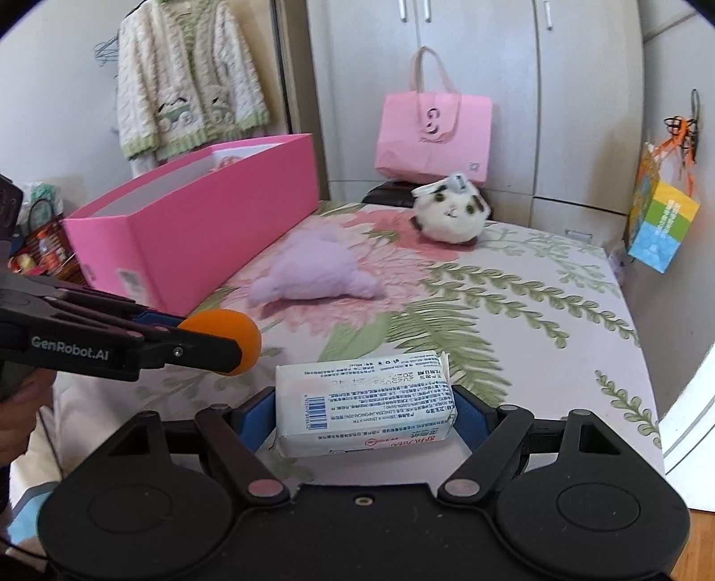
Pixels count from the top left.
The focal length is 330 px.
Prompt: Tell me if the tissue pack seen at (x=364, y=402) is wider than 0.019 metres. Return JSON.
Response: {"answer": true}

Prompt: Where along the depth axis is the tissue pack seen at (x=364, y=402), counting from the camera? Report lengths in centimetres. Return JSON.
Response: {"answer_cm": 12.4}

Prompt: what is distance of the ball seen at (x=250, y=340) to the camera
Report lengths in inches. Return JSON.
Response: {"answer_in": 7.3}

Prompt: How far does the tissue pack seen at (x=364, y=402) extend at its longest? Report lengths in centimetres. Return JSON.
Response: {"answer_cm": 7.0}

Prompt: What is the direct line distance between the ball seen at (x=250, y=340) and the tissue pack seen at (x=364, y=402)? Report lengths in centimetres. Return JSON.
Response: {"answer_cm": 9.1}

